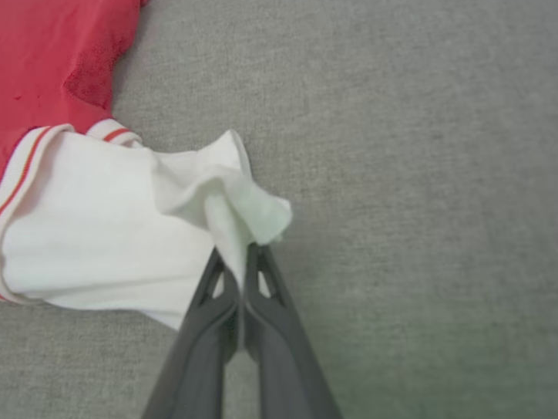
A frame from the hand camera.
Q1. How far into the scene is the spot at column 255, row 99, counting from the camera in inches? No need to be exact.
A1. ~7 inches

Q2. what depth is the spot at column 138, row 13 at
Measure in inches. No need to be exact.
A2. ~9 inches

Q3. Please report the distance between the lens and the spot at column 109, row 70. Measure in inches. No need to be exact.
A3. ~7 inches

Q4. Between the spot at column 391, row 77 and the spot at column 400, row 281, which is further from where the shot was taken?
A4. the spot at column 391, row 77

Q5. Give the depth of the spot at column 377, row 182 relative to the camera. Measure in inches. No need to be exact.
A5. ~5 inches

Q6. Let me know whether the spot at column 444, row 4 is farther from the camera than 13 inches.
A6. no

